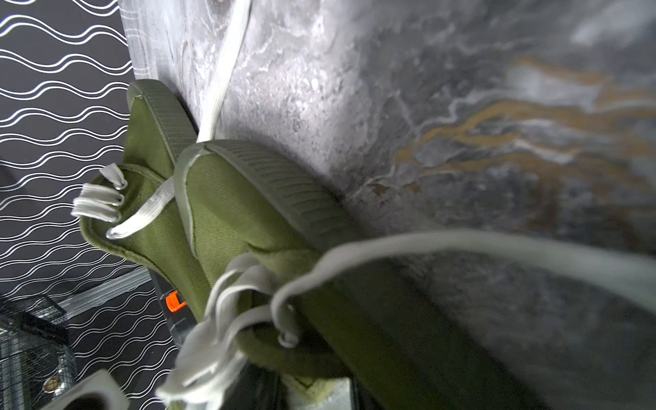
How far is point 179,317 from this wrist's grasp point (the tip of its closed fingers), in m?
0.457

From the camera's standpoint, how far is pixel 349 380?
6.6cm

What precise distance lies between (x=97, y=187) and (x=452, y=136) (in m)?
0.225

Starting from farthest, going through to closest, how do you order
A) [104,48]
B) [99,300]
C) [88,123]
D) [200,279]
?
1. [99,300]
2. [88,123]
3. [104,48]
4. [200,279]

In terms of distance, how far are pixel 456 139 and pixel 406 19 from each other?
3.3 centimetres

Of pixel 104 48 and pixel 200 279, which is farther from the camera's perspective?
pixel 104 48

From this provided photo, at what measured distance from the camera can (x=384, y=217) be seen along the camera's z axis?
0.086 meters

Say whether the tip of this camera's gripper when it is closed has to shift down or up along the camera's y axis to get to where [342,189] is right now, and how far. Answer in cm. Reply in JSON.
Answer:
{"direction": "up", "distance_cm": 5.5}

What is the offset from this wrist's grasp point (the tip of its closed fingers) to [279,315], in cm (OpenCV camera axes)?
(-1.3, -1.6, -2.2)

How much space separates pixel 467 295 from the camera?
0.071 metres

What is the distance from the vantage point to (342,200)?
0.327 ft

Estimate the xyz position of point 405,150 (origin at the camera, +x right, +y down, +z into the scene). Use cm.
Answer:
(2.8, -1.5, 7.2)

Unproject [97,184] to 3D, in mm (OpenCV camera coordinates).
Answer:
(-166, -11, 172)

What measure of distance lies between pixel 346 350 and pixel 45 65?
0.566 m

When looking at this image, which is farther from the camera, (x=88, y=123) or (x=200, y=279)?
(x=88, y=123)

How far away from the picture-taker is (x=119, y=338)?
2.234 feet

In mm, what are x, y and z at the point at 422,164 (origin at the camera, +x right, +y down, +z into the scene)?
(32, -10, 70)

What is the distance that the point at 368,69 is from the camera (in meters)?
0.074

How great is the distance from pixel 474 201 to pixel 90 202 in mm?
226

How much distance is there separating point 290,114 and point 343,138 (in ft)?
0.113

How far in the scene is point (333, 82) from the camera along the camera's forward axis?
0.086 metres

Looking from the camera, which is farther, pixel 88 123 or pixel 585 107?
pixel 88 123

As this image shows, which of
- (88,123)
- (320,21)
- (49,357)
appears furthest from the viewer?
(49,357)

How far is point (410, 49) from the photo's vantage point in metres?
0.063

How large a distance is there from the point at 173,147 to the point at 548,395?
0.792 feet

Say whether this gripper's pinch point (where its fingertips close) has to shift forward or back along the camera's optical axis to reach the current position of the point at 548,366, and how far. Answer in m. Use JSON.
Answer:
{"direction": "back", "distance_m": 0.035}

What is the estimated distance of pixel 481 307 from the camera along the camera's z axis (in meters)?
0.068
